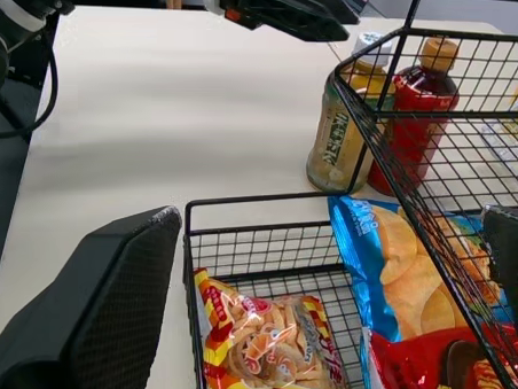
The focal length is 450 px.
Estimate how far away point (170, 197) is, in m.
0.40
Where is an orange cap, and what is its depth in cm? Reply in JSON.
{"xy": [444, 61], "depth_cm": 36.9}
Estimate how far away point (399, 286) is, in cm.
26.9
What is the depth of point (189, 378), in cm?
28.6
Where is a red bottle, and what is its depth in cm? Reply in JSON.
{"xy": [424, 87], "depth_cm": 37.7}
